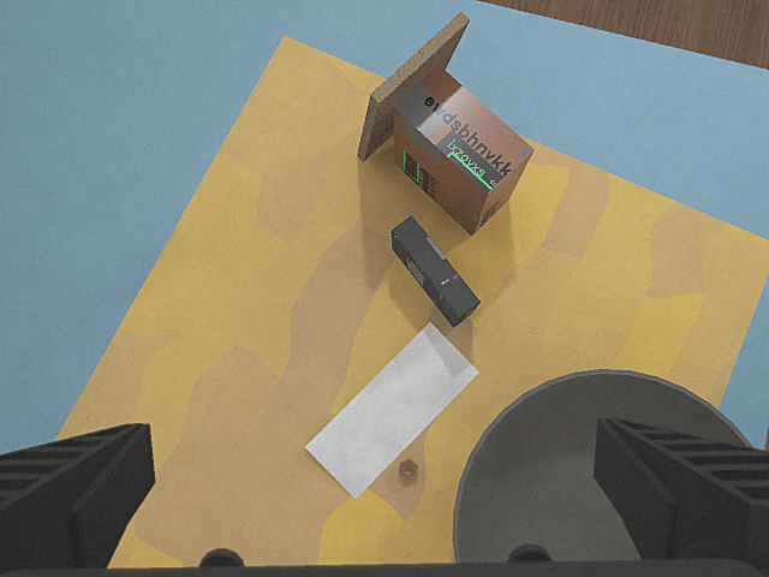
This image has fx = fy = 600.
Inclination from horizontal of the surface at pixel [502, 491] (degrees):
37 degrees
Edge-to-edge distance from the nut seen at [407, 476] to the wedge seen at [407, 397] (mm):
4 mm
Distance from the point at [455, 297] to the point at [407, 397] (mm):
86 mm
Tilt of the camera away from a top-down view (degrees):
11 degrees
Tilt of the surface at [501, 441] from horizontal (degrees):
56 degrees
